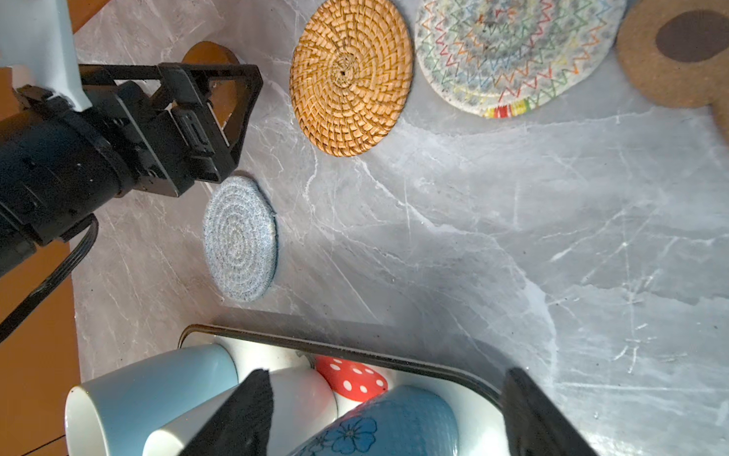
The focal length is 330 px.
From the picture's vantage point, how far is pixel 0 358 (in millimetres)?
582

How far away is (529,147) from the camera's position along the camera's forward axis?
170 mm

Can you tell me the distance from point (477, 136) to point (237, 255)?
243 mm

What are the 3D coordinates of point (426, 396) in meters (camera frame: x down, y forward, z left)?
(0.094, 0.209, -0.039)

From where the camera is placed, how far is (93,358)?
57.9cm

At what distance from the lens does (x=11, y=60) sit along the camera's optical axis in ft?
0.603

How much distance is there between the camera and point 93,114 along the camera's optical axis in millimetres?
192

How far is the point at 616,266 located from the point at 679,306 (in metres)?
0.027

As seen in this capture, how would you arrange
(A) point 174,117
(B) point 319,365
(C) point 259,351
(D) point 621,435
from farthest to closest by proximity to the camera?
(C) point 259,351 → (B) point 319,365 → (A) point 174,117 → (D) point 621,435

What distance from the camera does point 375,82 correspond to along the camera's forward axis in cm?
21.5

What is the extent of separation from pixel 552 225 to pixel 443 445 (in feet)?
0.407

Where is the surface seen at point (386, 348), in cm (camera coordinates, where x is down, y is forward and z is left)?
(7.7, 24.1, -1.6)

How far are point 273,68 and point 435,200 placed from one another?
0.179 m

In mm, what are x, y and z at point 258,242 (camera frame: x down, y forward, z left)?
(10, 307, 92)

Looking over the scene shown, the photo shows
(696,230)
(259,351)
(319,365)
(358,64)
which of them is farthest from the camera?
(259,351)

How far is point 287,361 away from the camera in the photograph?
0.296 meters

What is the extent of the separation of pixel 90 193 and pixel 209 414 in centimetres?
13.4

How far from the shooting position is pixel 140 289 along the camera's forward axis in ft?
1.513

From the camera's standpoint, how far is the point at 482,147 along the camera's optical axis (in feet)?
0.605

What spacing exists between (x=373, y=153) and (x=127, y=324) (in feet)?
1.477

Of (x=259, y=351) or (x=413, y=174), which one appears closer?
(x=413, y=174)

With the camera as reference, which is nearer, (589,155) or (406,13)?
(589,155)

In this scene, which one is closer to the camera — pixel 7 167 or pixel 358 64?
pixel 7 167
